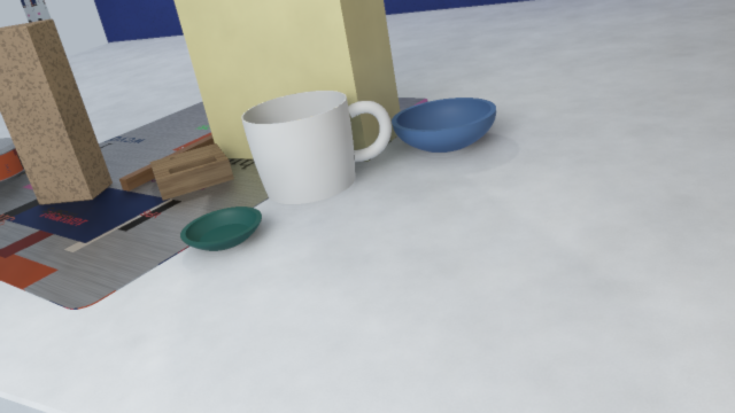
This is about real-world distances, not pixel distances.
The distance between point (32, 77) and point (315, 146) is 0.27 metres.
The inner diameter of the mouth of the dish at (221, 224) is 0.05 metres.
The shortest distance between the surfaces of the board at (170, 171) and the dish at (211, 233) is 0.09 metres.
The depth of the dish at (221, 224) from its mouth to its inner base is 0.01 metres.
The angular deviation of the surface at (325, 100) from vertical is 1°.
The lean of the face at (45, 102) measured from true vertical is 0°.
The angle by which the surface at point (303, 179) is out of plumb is 6°.
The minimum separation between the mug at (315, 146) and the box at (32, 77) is 0.17 metres.
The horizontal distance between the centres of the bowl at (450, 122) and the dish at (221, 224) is 0.22 metres.
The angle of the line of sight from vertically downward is 66°.
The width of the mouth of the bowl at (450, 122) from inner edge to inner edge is 0.08 metres.
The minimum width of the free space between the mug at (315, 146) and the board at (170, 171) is 0.05 metres.
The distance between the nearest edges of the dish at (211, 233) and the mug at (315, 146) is 0.03 metres.
